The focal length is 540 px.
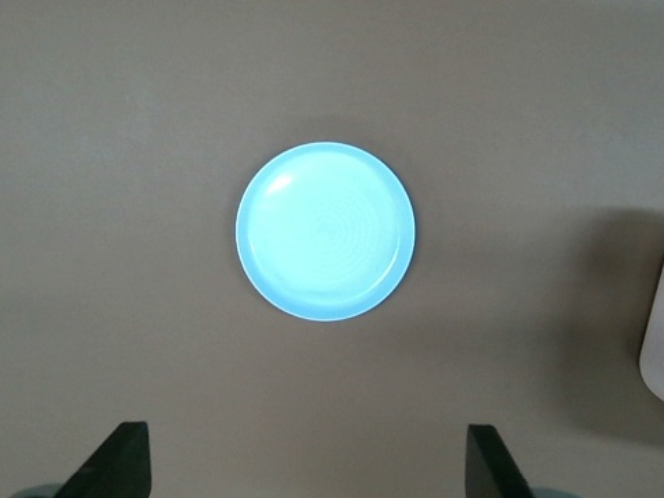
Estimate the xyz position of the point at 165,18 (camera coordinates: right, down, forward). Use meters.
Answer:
(-0.172, -0.238, 0.557)

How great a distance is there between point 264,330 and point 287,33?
0.32 m

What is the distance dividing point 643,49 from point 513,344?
0.34m

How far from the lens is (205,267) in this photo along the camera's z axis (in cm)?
58.1

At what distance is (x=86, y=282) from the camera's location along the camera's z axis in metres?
0.58

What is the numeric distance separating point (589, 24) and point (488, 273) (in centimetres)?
28.1

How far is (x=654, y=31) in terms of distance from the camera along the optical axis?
1.818 ft

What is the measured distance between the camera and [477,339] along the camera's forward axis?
58.6 centimetres

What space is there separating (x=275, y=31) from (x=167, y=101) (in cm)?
13.5

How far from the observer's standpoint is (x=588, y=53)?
0.56 m

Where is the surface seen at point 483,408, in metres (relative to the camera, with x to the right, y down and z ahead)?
(0.168, 0.178, 0.593)

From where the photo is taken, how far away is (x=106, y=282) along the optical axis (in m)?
0.58

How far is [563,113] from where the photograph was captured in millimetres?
563

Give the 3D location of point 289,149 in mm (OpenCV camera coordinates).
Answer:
(-45, -105, 569)

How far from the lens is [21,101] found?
0.57m

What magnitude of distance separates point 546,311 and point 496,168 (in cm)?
16.6

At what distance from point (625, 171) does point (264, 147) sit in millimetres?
387

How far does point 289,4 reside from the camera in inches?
21.84
